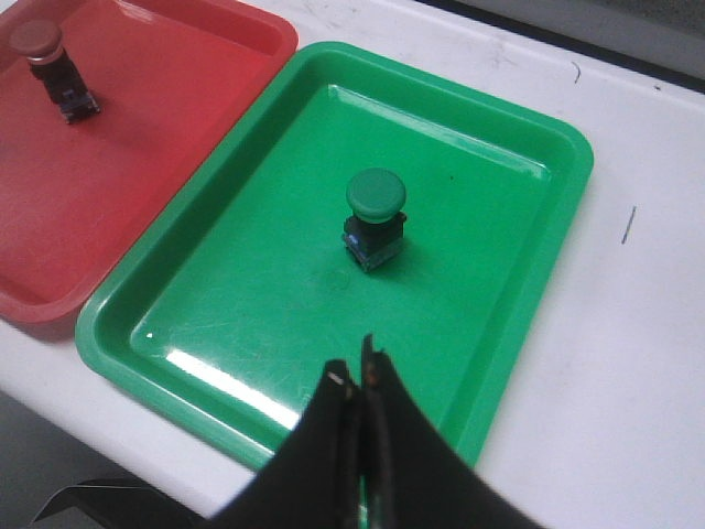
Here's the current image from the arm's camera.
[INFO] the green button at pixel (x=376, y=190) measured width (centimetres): 3.6
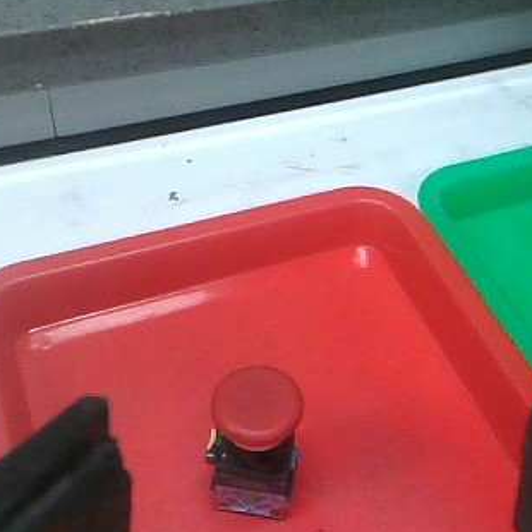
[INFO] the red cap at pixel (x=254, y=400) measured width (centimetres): 3.7
